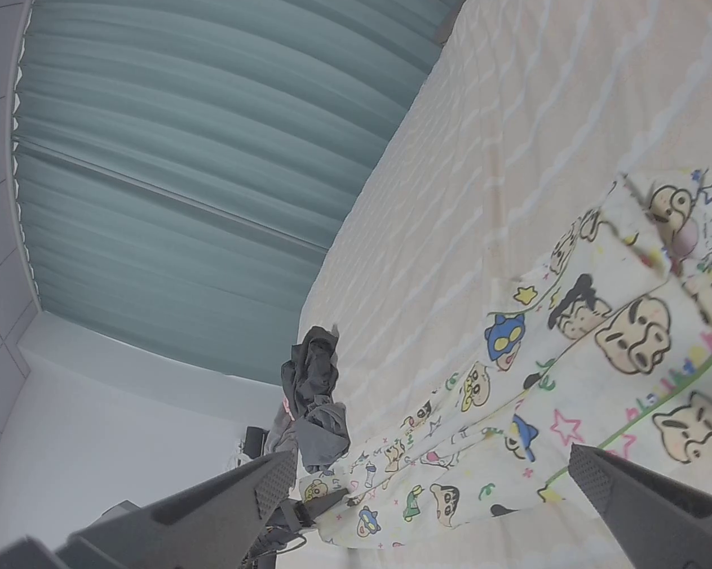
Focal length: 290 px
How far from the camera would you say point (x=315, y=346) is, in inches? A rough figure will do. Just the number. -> 33
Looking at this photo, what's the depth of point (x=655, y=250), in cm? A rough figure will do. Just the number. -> 10
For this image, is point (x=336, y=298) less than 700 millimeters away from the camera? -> Nope.
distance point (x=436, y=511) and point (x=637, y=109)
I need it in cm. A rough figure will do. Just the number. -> 43
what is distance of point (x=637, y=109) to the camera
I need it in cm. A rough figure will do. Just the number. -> 15
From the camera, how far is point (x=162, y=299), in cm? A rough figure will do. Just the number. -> 210
